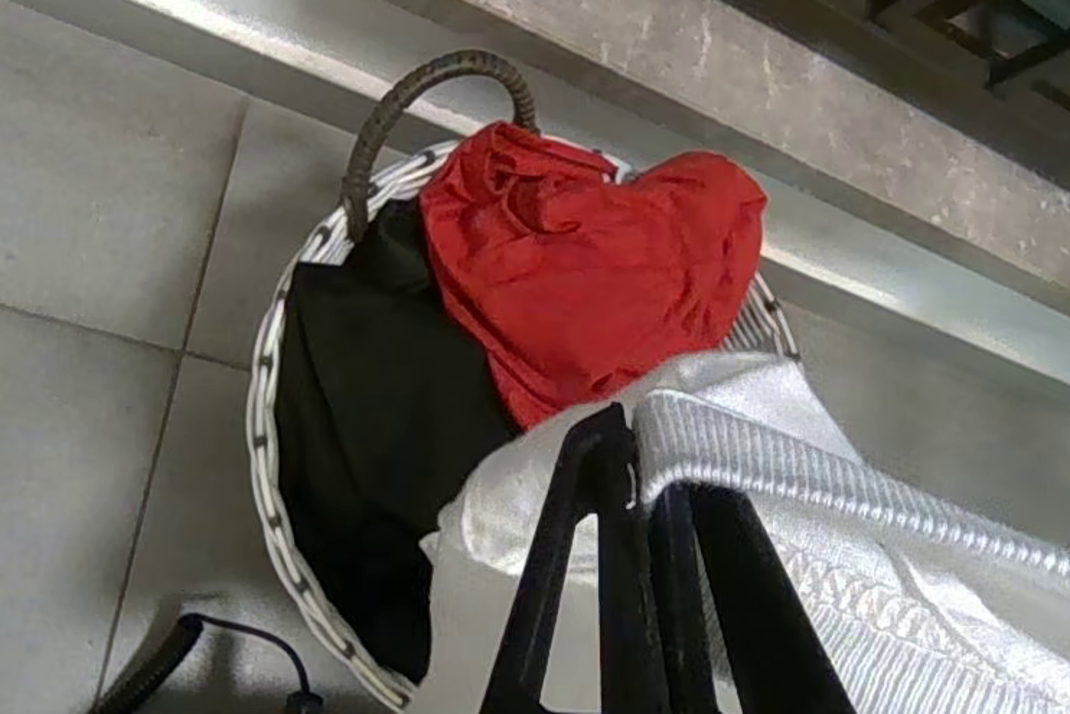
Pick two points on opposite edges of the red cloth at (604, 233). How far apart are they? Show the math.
Actual size ≈ 20.1 cm
Edge pixels: (446, 306), (743, 171)
Apparent size = √((743 − 446)² + (306 − 171)²) = 326 px
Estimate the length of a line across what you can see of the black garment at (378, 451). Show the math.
Actual size ≈ 13.4 cm
Edge pixels: (283, 494), (498, 399)
Apparent size = √((498 − 283)² + (494 − 399)²) = 235 px
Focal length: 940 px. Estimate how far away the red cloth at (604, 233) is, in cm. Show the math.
Depth = focal length × actual size / apparent size = 940 × 20.1 / 326 = 58.0 cm
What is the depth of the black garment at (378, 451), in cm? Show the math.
Depth = focal length × actual size / apparent size = 940 × 13.4 / 235 = 53.6 cm
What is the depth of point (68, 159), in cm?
77.1
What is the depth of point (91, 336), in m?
0.774
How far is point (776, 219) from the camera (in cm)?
90.9
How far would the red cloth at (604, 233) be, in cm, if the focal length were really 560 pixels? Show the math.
Depth = focal length × actual size / apparent size = 560 × 20.1 / 326 = 34.5 cm
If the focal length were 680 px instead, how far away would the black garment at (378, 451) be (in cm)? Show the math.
Depth = focal length × actual size / apparent size = 680 × 13.4 / 235 = 38.8 cm
